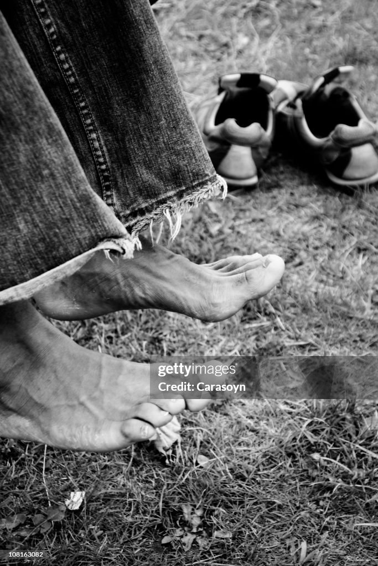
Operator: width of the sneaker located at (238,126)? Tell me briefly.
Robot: 91 mm or so.
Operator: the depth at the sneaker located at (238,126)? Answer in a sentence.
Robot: It's roughly 909 mm from the lens.
